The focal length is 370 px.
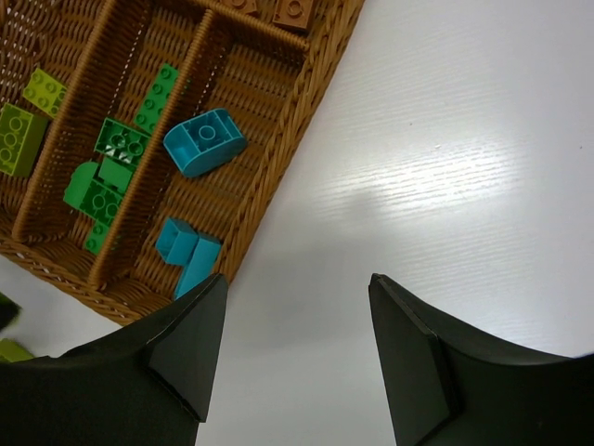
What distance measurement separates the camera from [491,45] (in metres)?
0.304

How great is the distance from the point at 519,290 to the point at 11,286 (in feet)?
1.684

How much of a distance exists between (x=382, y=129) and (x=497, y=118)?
3.77 inches

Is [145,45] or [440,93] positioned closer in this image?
[440,93]

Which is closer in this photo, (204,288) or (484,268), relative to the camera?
(204,288)

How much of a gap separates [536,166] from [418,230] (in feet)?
0.366

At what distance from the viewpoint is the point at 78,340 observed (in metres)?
0.386

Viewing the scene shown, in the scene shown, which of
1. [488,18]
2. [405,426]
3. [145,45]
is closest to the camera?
[405,426]

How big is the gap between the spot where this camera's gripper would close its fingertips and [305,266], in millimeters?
194

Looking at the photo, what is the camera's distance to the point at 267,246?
13.63 inches

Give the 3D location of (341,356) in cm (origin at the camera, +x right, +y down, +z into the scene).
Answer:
(3.5, 12.1, 34.3)

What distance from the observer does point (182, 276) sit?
0.325 m

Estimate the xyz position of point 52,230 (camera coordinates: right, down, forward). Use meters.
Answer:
(-0.246, 0.003, 0.354)

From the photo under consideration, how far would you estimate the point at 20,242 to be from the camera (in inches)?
12.81

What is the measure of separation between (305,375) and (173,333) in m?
0.289

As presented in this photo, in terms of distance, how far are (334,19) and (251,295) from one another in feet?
0.809

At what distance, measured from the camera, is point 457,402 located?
0.223 ft

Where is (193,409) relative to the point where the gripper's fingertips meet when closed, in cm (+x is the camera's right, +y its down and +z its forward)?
(-2.8, 3.0, -4.6)

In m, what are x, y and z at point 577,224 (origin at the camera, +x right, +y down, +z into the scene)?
(0.230, -0.003, 0.304)

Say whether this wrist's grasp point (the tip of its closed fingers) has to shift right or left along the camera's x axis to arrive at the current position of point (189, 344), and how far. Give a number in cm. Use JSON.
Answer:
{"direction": "left", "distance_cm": 2.8}

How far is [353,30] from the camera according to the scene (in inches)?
12.44

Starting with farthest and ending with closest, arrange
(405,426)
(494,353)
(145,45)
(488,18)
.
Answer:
(145,45) > (488,18) > (405,426) > (494,353)

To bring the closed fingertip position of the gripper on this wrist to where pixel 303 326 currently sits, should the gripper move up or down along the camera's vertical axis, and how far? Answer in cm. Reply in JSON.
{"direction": "down", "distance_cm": 7.2}

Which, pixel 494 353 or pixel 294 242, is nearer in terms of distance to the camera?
pixel 494 353

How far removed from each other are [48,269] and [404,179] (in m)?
0.325

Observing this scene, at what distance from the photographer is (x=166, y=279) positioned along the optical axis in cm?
35.6

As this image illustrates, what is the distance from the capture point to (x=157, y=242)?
1.106 ft
